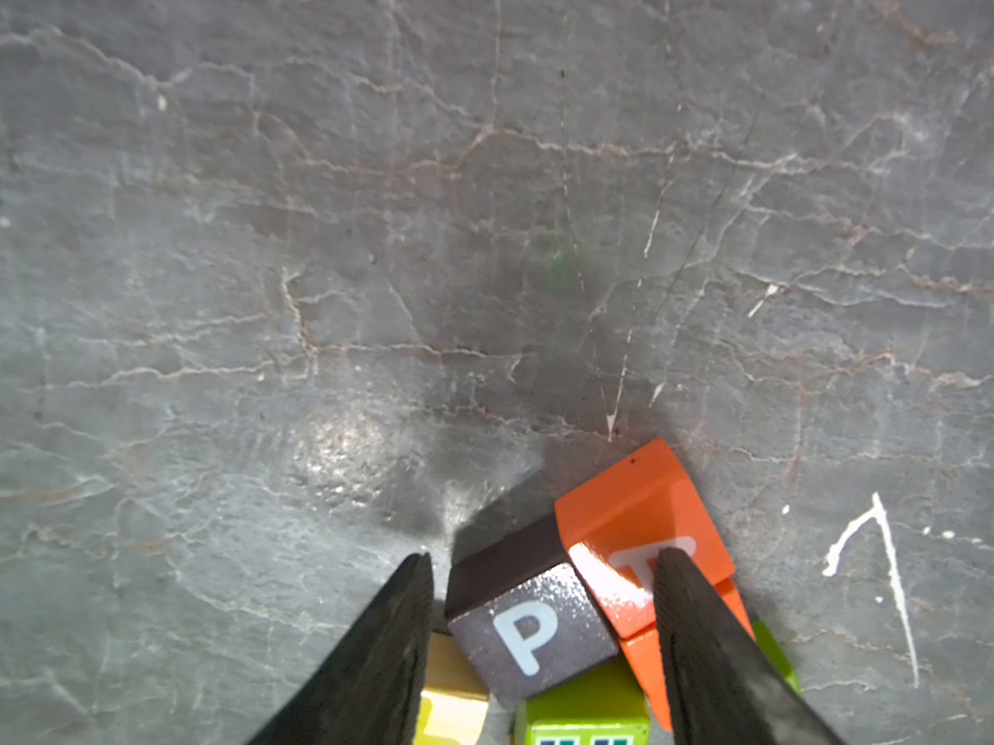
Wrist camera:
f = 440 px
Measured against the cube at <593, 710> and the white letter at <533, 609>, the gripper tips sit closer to the white letter.
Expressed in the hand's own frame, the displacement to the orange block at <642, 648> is 0.9 in right, 0.8 in down and 0.1 in back.
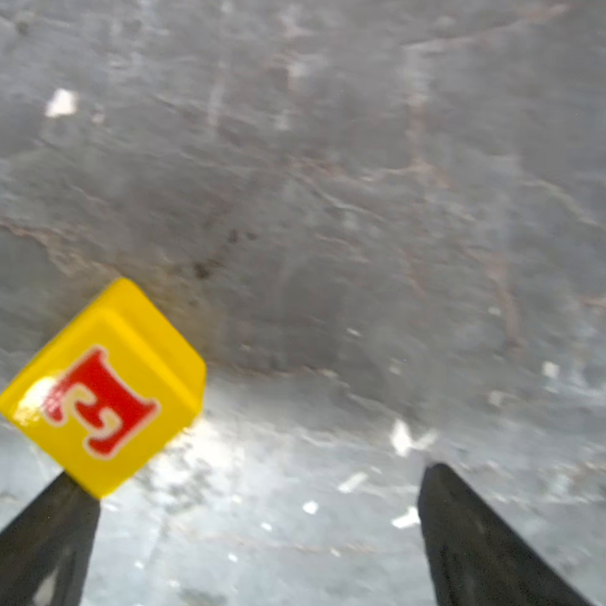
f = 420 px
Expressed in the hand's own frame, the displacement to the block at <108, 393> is 1.2 in left, 1.1 in up and 0.1 in back.
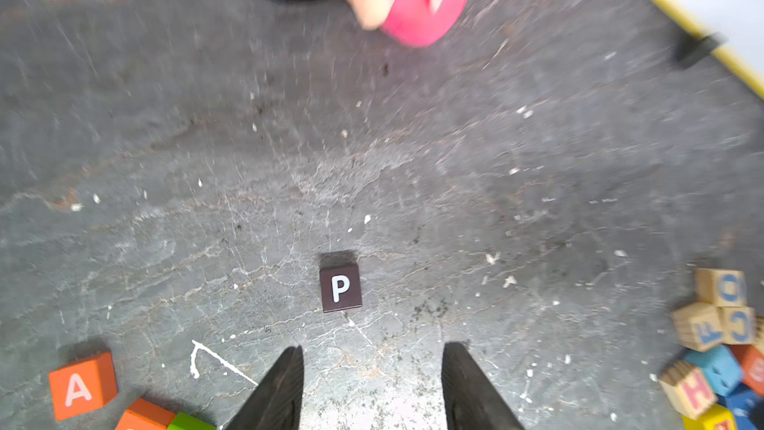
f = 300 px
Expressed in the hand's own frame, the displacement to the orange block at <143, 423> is 6.1 in left, 5.3 in down and 2.1 in forward.
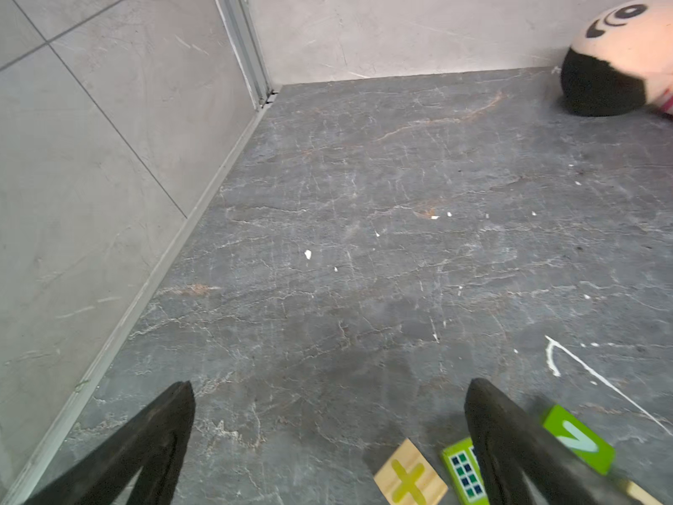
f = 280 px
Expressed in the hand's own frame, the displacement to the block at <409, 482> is 1.8 in right, 3.8 in down and 0.8 in forward.
